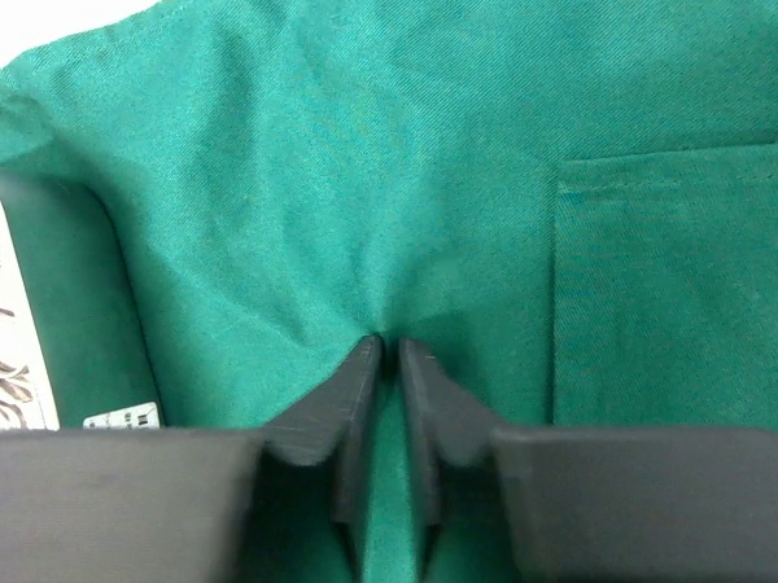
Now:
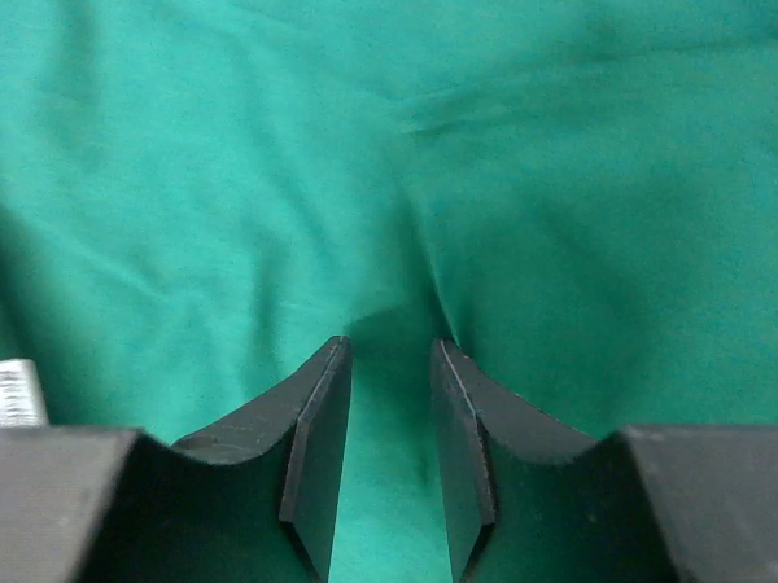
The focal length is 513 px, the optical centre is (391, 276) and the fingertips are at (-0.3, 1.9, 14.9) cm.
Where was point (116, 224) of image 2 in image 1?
[245, 270]
